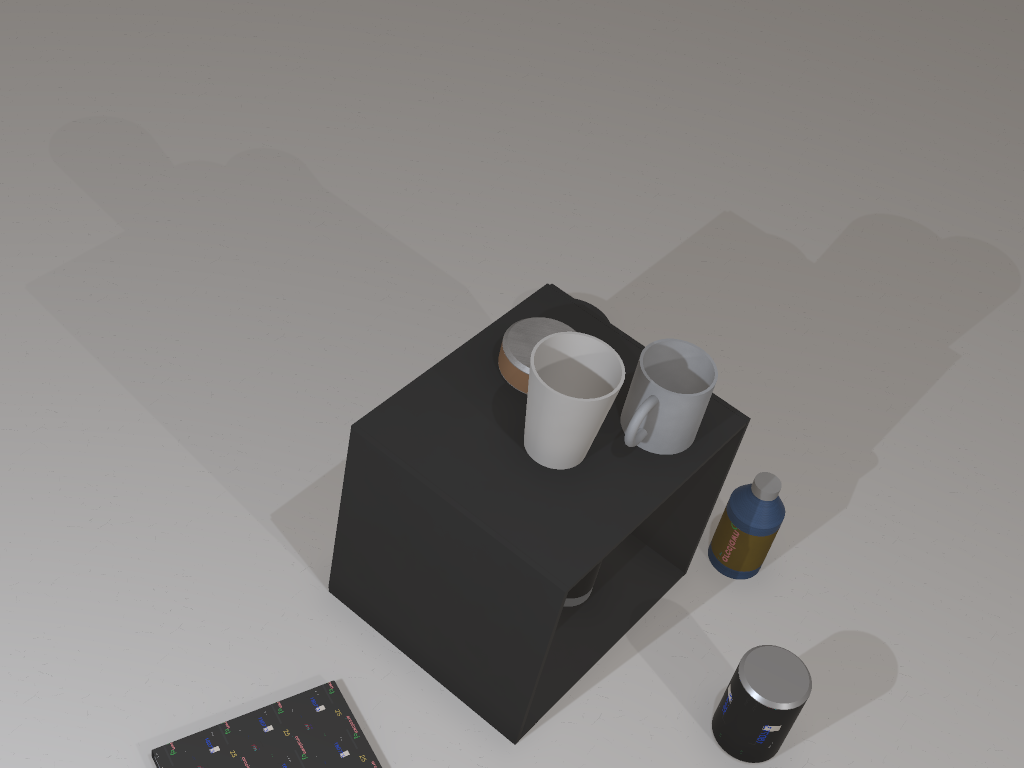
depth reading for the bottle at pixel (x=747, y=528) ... 5.5 ft
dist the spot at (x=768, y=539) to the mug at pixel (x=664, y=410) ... 1.0 ft
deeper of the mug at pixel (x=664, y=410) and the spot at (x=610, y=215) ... the spot at (x=610, y=215)
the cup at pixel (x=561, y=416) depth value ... 4.5 ft
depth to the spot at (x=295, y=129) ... 7.0 ft
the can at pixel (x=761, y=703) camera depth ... 4.9 ft
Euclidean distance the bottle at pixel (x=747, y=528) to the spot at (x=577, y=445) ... 1.1 ft
